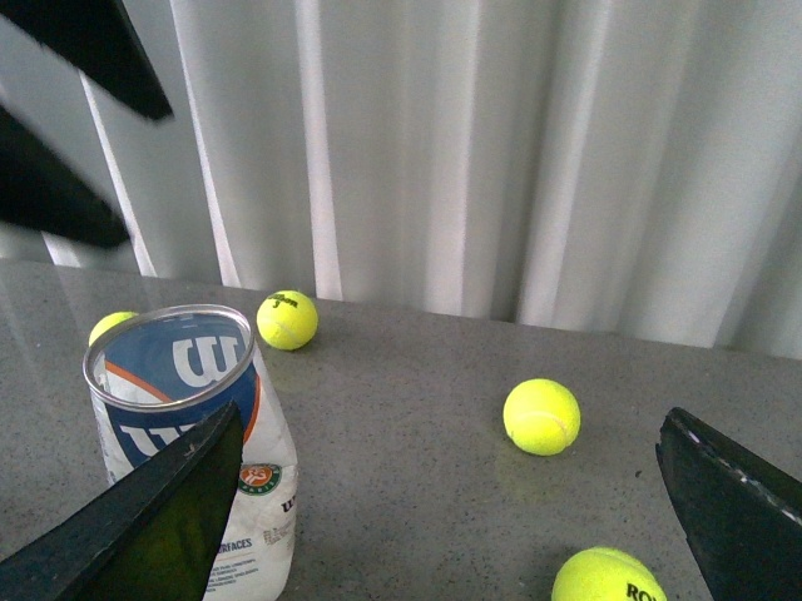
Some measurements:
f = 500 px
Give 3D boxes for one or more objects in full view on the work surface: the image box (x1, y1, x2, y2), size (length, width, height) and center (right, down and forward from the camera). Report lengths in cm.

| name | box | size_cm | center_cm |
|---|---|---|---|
| yellow tennis ball | [504, 379, 580, 456] | [6.2, 4.1, 6.3] | [12.4, 11.4, 44.5] |

